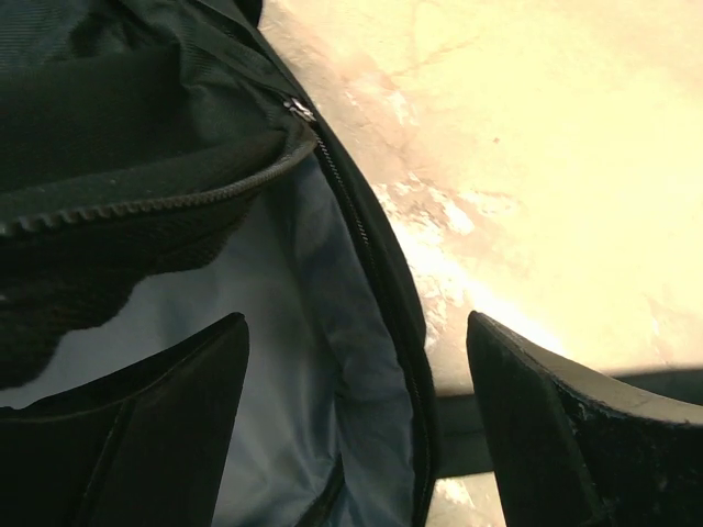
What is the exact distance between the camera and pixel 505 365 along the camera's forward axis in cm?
10.2

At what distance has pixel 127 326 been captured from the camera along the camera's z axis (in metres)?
0.232

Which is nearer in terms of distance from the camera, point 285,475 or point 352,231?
point 352,231

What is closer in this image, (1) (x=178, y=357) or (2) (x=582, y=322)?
(1) (x=178, y=357)

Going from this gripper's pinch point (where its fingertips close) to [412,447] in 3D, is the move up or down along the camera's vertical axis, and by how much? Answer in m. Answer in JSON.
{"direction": "down", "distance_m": 0.057}

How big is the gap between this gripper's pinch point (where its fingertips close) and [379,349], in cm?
3.8

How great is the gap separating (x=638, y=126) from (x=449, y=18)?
0.418 ft

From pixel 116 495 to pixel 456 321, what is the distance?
0.673ft

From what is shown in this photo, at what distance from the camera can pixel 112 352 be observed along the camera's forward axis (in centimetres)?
23.3

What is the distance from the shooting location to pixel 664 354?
9.66 inches

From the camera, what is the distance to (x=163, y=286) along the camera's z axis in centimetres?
23.1

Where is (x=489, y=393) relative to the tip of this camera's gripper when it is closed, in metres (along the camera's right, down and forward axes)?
(0.035, 0.015, -0.036)

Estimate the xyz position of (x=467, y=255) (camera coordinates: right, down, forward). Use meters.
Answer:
(0.062, -0.009, 0.250)

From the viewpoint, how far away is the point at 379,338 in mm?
181

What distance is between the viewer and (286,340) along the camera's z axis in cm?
22.7

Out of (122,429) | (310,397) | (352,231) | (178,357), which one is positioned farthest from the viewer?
(310,397)

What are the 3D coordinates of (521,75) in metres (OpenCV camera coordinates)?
(0.094, -0.115, 0.251)

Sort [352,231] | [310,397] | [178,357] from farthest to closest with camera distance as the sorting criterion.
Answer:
1. [310,397]
2. [352,231]
3. [178,357]

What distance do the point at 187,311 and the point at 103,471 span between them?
0.587ft

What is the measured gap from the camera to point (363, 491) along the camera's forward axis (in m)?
0.206

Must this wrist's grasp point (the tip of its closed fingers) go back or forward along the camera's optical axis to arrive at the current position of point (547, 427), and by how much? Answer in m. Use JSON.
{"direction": "back", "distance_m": 0.071}

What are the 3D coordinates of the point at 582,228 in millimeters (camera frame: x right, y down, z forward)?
(129, -24, 248)

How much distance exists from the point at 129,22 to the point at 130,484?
0.772 ft

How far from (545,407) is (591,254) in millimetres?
198

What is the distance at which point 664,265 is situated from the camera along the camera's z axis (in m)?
0.247

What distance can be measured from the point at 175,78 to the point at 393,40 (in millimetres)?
129
